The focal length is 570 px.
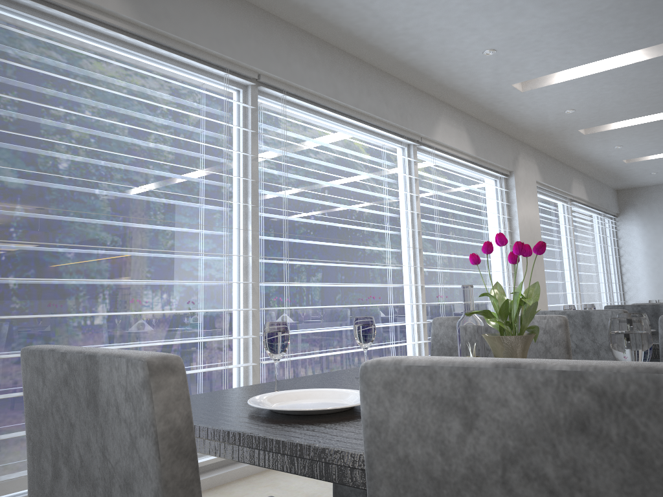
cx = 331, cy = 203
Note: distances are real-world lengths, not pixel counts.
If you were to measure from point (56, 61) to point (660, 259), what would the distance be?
29.4 feet

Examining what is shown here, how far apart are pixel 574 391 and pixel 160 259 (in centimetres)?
258

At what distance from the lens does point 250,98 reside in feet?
10.7

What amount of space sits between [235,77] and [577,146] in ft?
15.5

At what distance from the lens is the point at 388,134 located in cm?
432

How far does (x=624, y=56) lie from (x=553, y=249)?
3282 millimetres

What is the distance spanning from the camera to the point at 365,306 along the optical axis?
3.95 meters

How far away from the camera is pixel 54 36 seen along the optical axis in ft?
8.18

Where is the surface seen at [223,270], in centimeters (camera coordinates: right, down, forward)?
(-55, 34, 293)

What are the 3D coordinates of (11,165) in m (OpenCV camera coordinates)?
(-1.28, -0.15, 2.28)

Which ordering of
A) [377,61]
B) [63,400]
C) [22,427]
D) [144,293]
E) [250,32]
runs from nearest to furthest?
1. [63,400]
2. [22,427]
3. [144,293]
4. [250,32]
5. [377,61]

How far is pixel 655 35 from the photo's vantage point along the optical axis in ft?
12.5

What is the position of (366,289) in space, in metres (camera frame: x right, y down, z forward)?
(0.25, 0.60, 3.99)

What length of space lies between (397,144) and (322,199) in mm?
1050

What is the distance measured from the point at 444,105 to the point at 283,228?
7.18ft

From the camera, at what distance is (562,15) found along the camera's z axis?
3.49 metres

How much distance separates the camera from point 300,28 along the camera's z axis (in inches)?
140

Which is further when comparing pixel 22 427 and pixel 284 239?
pixel 284 239

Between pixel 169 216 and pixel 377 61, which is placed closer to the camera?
pixel 169 216

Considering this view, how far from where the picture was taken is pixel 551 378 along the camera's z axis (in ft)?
1.22

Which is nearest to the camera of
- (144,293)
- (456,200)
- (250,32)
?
(144,293)

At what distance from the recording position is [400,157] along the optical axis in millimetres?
4569
